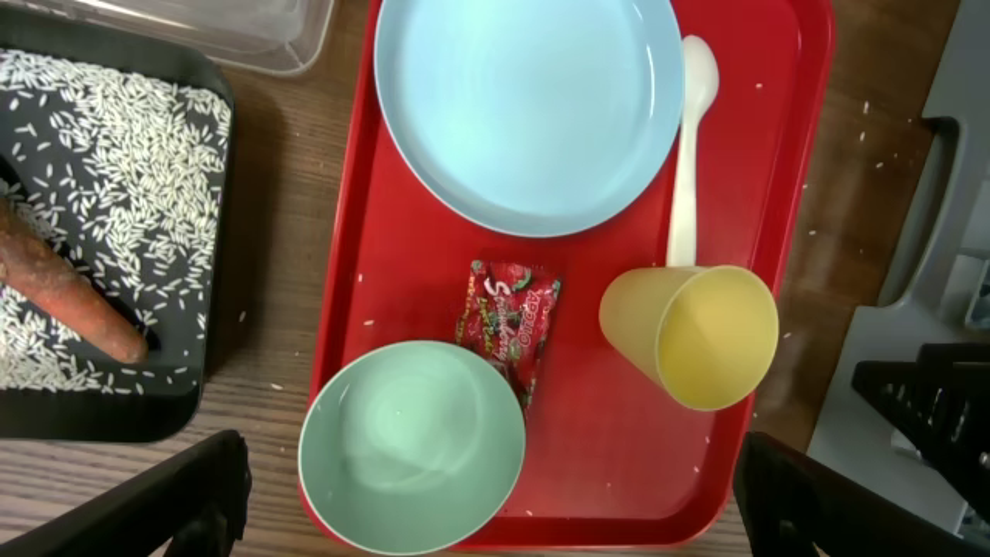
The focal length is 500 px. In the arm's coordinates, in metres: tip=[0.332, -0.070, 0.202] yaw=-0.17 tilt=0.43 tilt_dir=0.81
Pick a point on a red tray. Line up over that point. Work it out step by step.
Red tray: pixel (630, 457)
Spot straight below the gripper: (405, 300)
Offset right in the image ≈ 0.157 m
Offset up in the image ≈ -0.116 m
Image right, in the arm's axes = (cos(yaw), sin(yaw)) = (cos(-0.17), sin(-0.17)) = (0.986, -0.169)
Image up, in the arm's axes = (-sin(yaw), cos(yaw)) = (0.169, 0.986)
Move = offset right × image right + offset up × image up = 0.157 × (0.986, -0.169) + (-0.116) × (0.169, 0.986) = (0.135, -0.141) m
Goal = tip + move = (0.332, -0.070) + (0.135, -0.141) = (0.467, -0.211) m
Length of the move = √(0.135² + (-0.141)²) = 0.195 m
Lined up already (within 0.02 m)? 0.195 ≥ 0.02, so no
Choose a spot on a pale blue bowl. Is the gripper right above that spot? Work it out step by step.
Pale blue bowl: pixel (531, 85)
Spot straight below the gripper: (405, 300)
Offset right in the image ≈ 0.074 m
Offset up in the image ≈ 0.129 m
Image right, in the arm's axes = (cos(yaw), sin(yaw)) = (cos(-0.17), sin(-0.17)) = (0.986, -0.169)
Image up, in the arm's axes = (-sin(yaw), cos(yaw)) = (0.169, 0.986)
Move = offset right × image right + offset up × image up = 0.074 × (0.986, -0.169) + 0.129 × (0.169, 0.986) = (0.095, 0.115) m
Goal = tip + move = (0.332, -0.070) + (0.095, 0.115) = (0.427, 0.045) m
Length of the move = √(0.095² + 0.115²) = 0.149 m
Lined up (within 0.02 m)? 0.149 ≥ 0.02, so no
